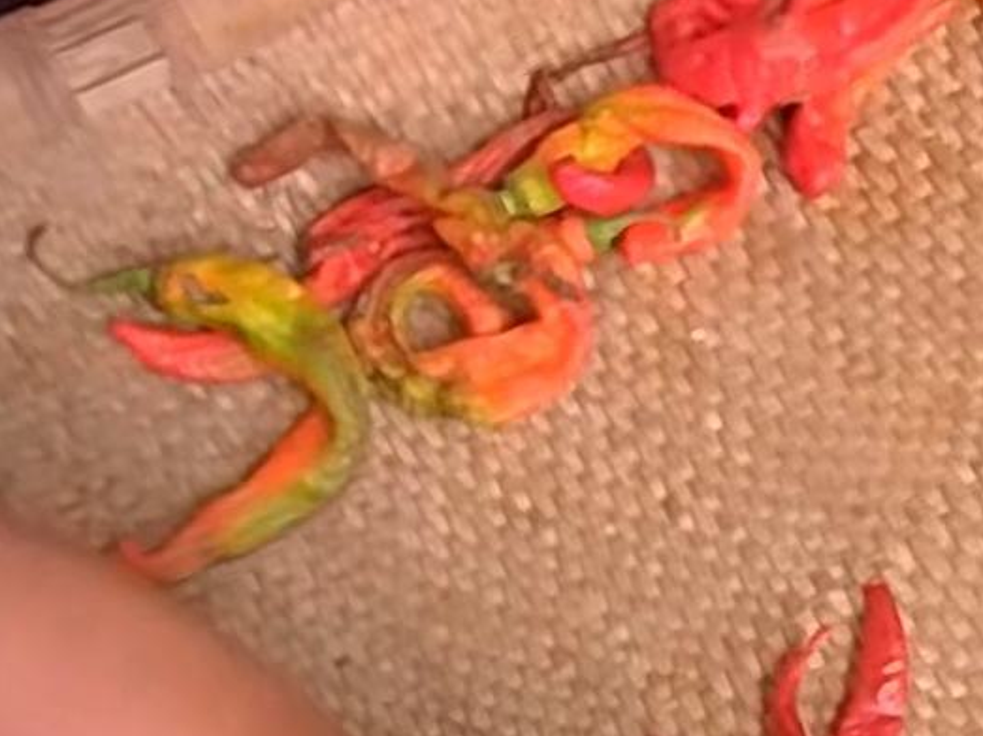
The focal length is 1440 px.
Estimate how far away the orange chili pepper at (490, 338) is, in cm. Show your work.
Edges: (350, 314), (582, 370)
Actual span: about 8.4 cm
Span in pixels = sqrt((582 - 350)^2 + (370 - 314)^2) = 239 px
Distance from the camera = focal length * actual span / span in pixels = 1440 * 8.4 / 239 = 50.6 cm
